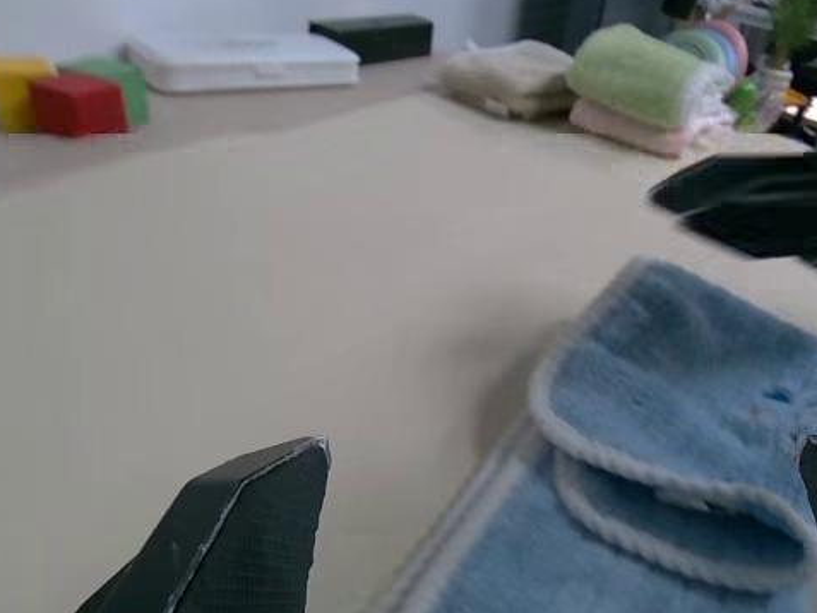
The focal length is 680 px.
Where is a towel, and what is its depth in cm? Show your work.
Pixel: (626, 69)
Edge pixels: (580, 49), (711, 109)
Span in the image = √((711 − 580)² + (109 − 49)²) = 144 px
Actual span ≈ 13.4 cm
Depth = focal length × actual span ÷ span in the image = 680 × 13.4 ÷ 144 = 63.3 cm
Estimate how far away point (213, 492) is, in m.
0.07
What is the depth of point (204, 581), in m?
0.06
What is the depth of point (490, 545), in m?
0.22
